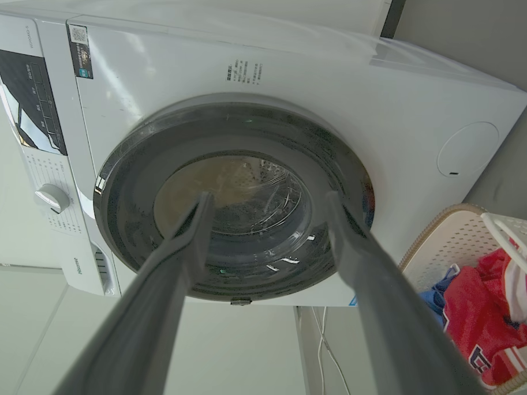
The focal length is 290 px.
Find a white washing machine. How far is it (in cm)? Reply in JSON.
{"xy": [176, 100], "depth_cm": 40.9}
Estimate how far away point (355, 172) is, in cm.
44.5
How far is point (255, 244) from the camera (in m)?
0.661
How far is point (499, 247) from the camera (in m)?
0.501
